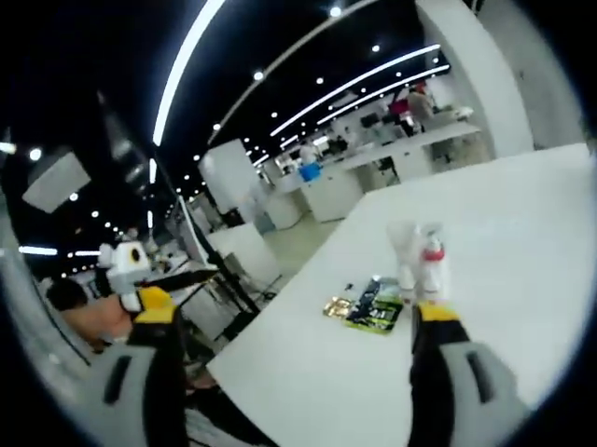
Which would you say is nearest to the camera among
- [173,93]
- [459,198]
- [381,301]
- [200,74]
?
[381,301]

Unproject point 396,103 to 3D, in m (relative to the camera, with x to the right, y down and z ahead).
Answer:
(2.238, -2.654, 3.417)

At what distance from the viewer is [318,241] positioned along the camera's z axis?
104.03 inches

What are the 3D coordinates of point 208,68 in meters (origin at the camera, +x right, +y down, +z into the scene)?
(-1.209, -2.065, 1.820)

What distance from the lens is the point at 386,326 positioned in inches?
12.03

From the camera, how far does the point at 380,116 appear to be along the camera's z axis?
4.48m

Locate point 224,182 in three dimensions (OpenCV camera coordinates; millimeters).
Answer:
(-1674, -884, 4163)

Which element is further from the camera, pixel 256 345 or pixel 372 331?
pixel 256 345

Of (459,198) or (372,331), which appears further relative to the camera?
(459,198)

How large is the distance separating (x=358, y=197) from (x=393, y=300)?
2.54 m

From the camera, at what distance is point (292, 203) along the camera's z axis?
3.84 m

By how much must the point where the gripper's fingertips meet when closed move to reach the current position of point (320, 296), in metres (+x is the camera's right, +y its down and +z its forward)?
(0.050, 0.152, 0.376)

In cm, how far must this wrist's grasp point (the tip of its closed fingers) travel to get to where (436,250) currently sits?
23.4

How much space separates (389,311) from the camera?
335 mm

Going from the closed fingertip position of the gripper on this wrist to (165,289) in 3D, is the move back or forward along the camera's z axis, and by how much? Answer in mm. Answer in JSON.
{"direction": "forward", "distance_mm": 115}

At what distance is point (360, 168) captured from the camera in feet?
9.52

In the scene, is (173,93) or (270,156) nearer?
(173,93)

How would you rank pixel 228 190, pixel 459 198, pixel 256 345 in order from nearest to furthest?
pixel 256 345
pixel 459 198
pixel 228 190

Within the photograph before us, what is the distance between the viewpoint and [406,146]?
6.642 ft

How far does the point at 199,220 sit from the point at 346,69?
5541 millimetres

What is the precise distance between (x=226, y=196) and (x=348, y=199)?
2875 mm

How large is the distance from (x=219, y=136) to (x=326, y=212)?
319.1cm

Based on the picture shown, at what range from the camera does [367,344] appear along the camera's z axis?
293 mm

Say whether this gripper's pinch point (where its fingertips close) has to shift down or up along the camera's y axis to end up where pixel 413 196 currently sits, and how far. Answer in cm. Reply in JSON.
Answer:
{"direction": "up", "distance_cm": 16.2}

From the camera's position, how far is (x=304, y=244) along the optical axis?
2.80m

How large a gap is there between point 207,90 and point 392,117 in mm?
3812

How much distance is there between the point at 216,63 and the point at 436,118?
11.315 ft
